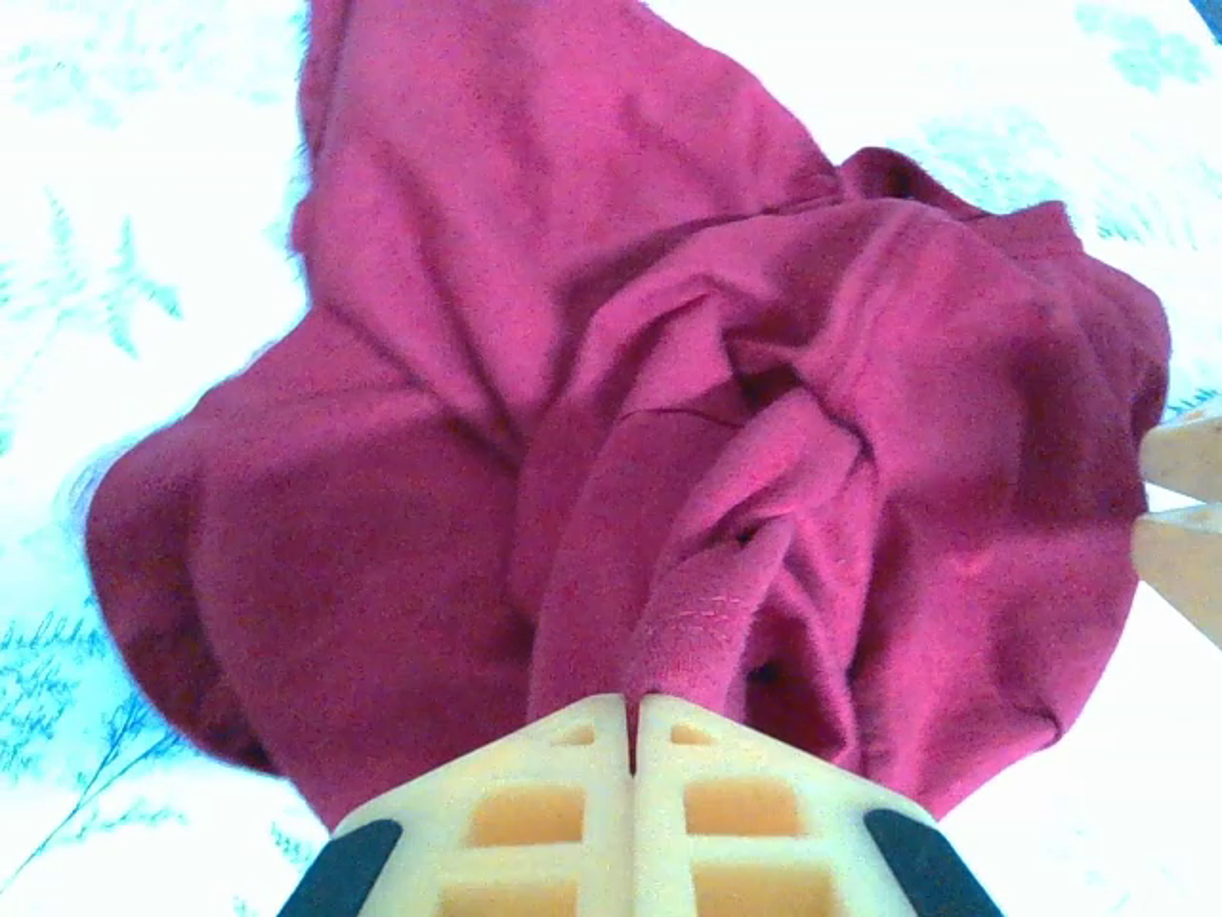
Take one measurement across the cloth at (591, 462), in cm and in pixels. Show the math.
Real size ≈ 28.9 cm
Opposite edges: (294, 331), (1092, 685)
Size in pixels = √((1092 − 294)² + (685 − 331)²) = 873 px
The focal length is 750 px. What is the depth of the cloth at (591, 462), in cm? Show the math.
Distance from the camera = focal length × real size / size in pixels = 750 × 28.9 / 873 = 24.8 cm
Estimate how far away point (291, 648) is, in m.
0.194
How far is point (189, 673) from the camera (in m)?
0.195
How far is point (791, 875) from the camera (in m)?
0.058
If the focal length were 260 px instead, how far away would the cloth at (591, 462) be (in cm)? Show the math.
Distance from the camera = focal length × real size / size in pixels = 260 × 28.9 / 873 = 8.6 cm
